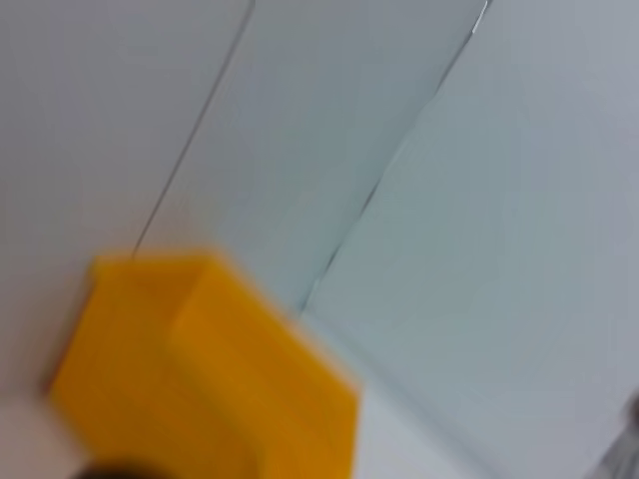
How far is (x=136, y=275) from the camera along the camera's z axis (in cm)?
47.1

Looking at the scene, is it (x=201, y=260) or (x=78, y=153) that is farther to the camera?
(x=201, y=260)

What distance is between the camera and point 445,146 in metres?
0.766

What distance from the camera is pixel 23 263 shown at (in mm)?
387

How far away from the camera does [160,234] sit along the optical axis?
483mm

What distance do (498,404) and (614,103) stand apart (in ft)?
1.228

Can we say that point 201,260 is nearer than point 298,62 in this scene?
No

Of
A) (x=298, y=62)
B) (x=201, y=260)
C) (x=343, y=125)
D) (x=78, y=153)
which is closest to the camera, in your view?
(x=78, y=153)

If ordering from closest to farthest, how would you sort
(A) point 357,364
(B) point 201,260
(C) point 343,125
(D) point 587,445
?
1. (B) point 201,260
2. (C) point 343,125
3. (D) point 587,445
4. (A) point 357,364

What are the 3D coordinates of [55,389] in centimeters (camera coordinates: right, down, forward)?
(-19.7, 11.4, 47.1)

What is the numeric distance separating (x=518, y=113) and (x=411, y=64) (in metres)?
0.161

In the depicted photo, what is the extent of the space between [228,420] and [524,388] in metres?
0.471

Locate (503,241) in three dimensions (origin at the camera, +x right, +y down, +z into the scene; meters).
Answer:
(0.232, 0.000, 0.741)

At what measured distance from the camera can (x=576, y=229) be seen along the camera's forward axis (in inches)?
27.76

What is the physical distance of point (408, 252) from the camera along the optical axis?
79.4cm

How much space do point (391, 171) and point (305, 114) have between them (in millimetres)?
279

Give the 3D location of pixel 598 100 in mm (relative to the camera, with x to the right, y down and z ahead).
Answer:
(319, -158, 686)

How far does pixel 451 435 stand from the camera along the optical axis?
0.770m

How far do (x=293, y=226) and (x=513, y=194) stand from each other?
0.273 metres

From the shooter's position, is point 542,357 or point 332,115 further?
point 542,357

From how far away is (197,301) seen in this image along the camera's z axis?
0.550 m

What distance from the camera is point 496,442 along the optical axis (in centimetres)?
74.8

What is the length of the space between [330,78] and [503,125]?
290 millimetres
